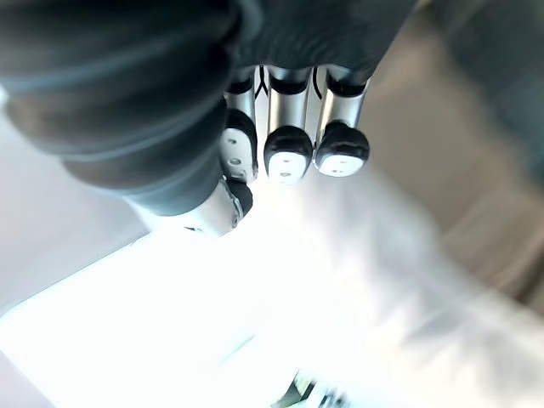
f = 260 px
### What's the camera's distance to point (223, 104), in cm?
6.9 centimeters

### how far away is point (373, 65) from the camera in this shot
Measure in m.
0.080 meters

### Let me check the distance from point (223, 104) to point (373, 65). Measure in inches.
1.9 inches

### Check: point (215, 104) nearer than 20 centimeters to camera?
Yes

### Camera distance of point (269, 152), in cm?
11.3 centimeters

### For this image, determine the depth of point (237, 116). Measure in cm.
10.4 centimeters

